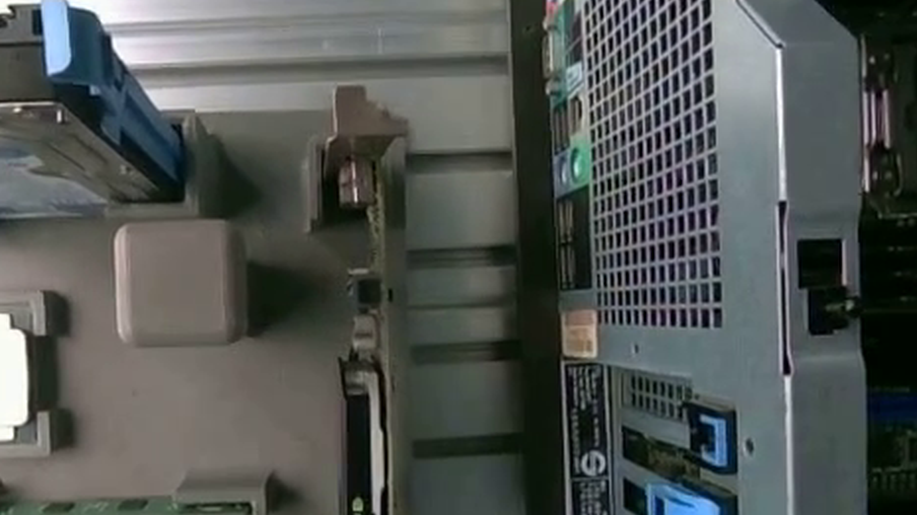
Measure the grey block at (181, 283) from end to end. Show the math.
Real size: about 2.9 cm
Opposite edges: (117, 286), (245, 281)
Size in the image = sqrt((245 - 117)^2 + (286 - 281)^2) = 128 px
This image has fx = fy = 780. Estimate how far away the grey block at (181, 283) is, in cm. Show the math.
Distance from the camera = focal length * real size / size in the image = 780 * 2.9 / 128 = 17.7 cm
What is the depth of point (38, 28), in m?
0.165
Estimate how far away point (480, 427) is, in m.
0.328
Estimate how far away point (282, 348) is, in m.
0.321
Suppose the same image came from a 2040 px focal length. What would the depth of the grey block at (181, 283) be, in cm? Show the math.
Distance from the camera = focal length * real size / size in the image = 2040 * 2.9 / 128 = 46.2 cm
